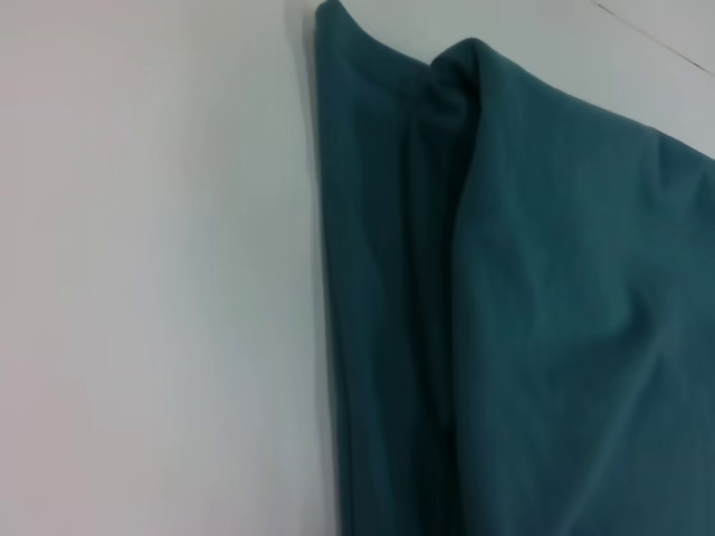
(1) Taking depth into account, what's the distance between the surface at (402, 491) and the surface at (541, 104)? A rough figure will do.
Solution: 16 cm
(2) Taking depth into account, what's the distance between the surface at (628, 54) and the surface at (547, 254)? A rough figure will do.
Solution: 25 cm
(3) Taking depth into account, what's the distance between the surface at (221, 141) and the surface at (356, 294)? A rough figure will do.
Solution: 7 cm
(4) If I'm looking through this camera, how far away is the surface at (628, 54)? A rough figure will do.
Solution: 45 cm
(5) Please report the distance between the lens and the surface at (356, 294). A rough figure will do.
Solution: 24 cm
(6) What is the distance between the camera and the surface at (541, 104)? A rough figure will do.
Solution: 28 cm
(7) Tell me the distance between the camera and the surface at (221, 141). A rough figure will do.
Solution: 23 cm
